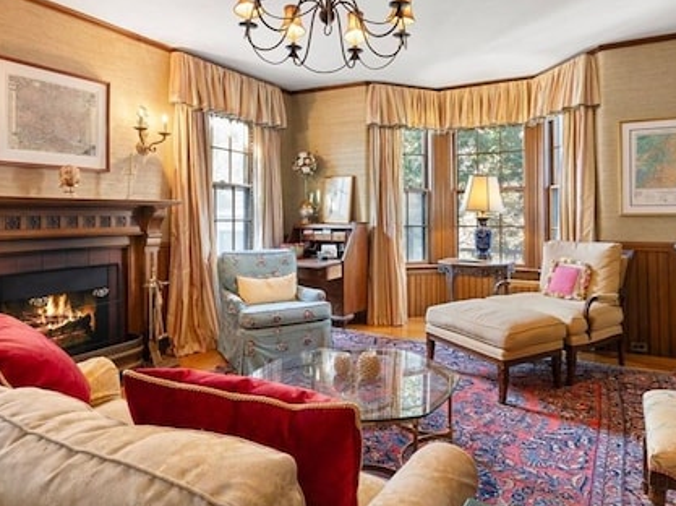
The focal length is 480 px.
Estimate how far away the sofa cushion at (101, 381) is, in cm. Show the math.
Edges: (94, 357), (108, 402)
True span ≈ 20.5 cm
Apparent span = √((108 - 94)² + (402 - 357)²) = 47 px
Distance = focal length × true span / apparent span = 480 × 20.5 / 47 = 209.4 cm
